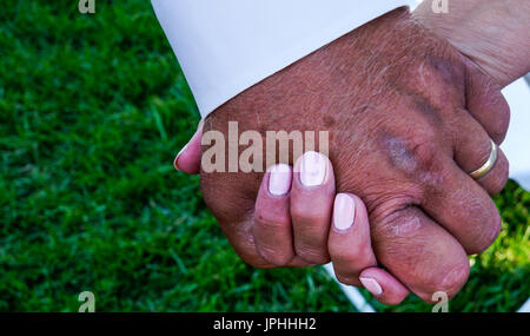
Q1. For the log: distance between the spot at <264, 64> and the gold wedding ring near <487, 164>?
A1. The estimated distance from the gold wedding ring near <487, 164> to the spot at <264, 64> is 12.2 centimeters.

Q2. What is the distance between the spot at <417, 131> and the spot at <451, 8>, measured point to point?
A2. Taking depth into account, the spot at <417, 131> and the spot at <451, 8> are 8.5 centimeters apart.

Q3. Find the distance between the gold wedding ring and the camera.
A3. Relative to the camera, the gold wedding ring sits at a depth of 44.4 centimeters.

